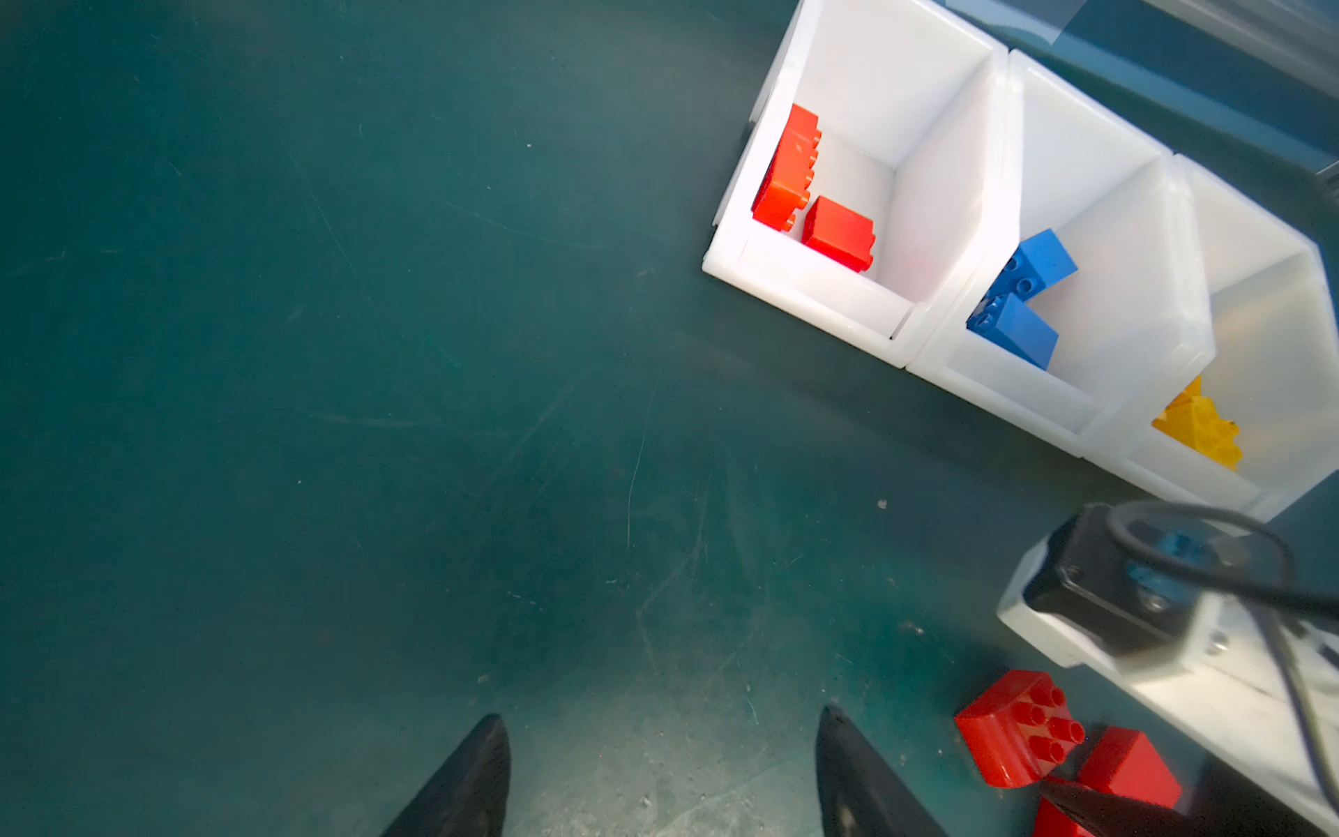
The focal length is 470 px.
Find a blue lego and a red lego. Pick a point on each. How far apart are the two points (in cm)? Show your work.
Blue lego: at (1001, 321), depth ≈ 26.4 cm
Red lego: at (1020, 730), depth ≈ 21.1 cm
Gap in the image plane ≈ 18.7 cm
Depth gap = 26.4 - 21.1 = 5.3 cm
Total distance = √(gap in the image plane² + depth gap²) = √(18.7² + 5.3²) = 19.4 cm
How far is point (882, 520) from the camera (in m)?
0.244
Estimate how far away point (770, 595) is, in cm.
21.8
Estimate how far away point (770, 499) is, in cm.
23.2
